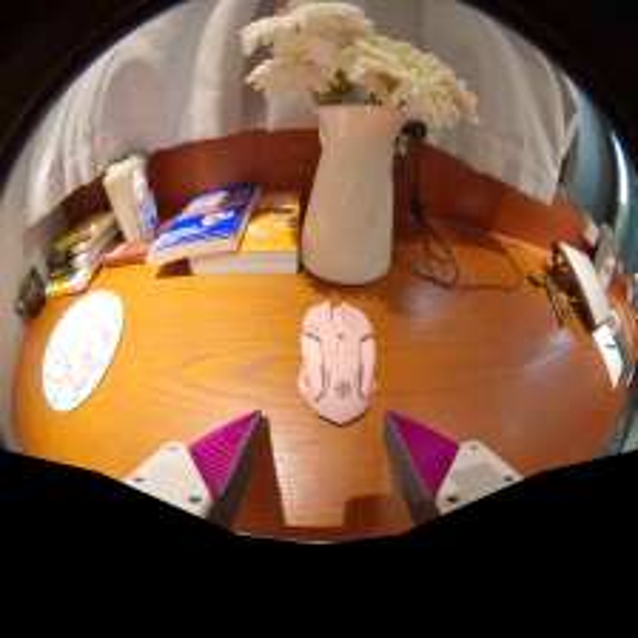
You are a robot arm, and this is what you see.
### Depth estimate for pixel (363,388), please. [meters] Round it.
Looking through the camera, pixel (363,388) is about 0.20 meters away.

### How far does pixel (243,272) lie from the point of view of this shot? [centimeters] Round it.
Pixel (243,272) is at a depth of 32 centimeters.

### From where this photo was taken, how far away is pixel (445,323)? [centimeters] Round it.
Pixel (445,323) sits 28 centimeters from the camera.

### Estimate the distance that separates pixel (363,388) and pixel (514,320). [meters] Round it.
Pixel (363,388) and pixel (514,320) sit about 0.28 meters from each other.

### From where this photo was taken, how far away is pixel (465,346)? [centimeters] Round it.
Measured from the camera, pixel (465,346) is 26 centimeters away.

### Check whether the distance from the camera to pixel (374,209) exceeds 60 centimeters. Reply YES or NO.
NO

